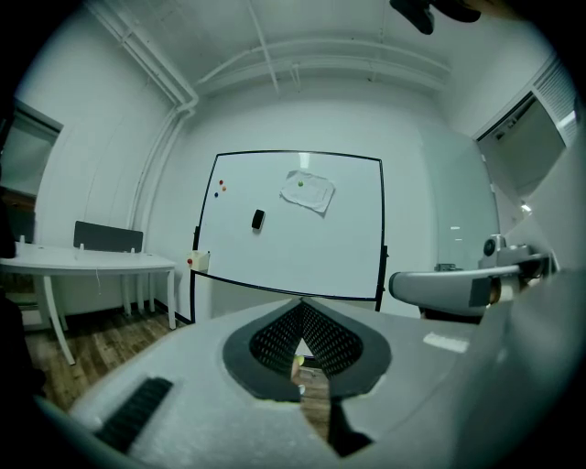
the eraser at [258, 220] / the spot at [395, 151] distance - 135.8 centimeters
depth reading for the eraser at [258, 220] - 78.9 centimeters
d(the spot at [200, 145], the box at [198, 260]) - 168.3 centimeters
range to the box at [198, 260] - 73.4 centimeters
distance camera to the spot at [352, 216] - 77.0 centimeters
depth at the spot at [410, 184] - 95.5 centimeters
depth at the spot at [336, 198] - 79.1 centimeters
